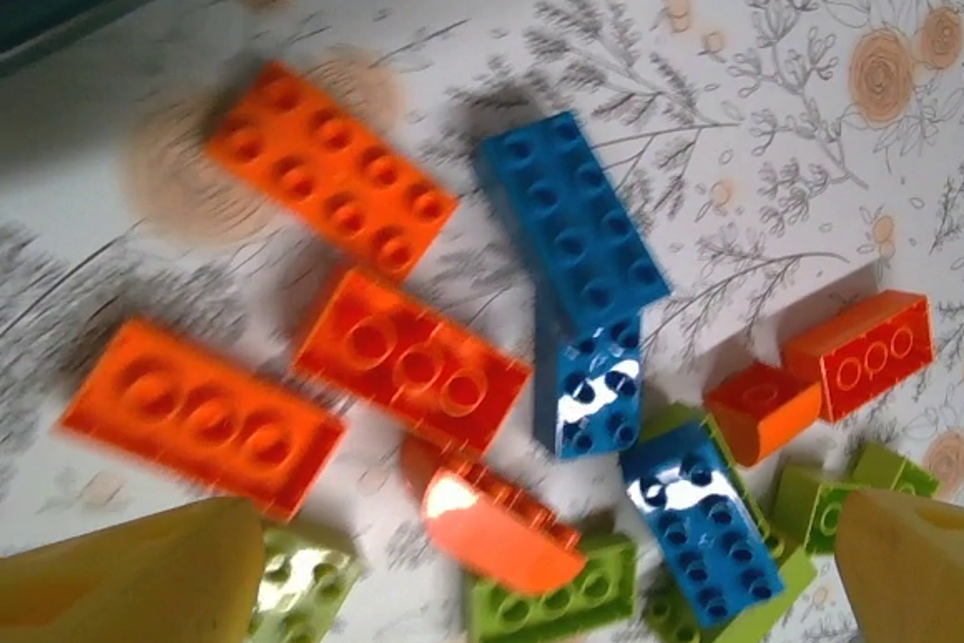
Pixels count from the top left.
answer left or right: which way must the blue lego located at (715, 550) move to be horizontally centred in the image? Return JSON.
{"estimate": "left"}
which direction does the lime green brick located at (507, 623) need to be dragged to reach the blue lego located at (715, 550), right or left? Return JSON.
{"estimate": "right"}
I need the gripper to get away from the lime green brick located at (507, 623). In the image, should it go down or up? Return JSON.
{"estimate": "up"}
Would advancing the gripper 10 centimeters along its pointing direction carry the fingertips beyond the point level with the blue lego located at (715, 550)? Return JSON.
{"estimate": true}
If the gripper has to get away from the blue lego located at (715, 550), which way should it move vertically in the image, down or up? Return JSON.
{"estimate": "up"}
